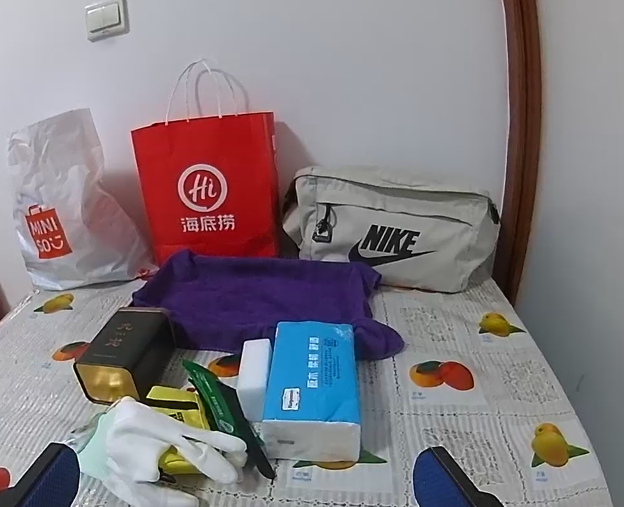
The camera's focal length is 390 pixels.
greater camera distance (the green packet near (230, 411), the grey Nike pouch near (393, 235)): grey Nike pouch
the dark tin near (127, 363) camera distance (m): 0.366
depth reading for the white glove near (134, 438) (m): 0.279
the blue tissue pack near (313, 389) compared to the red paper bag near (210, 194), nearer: blue tissue pack
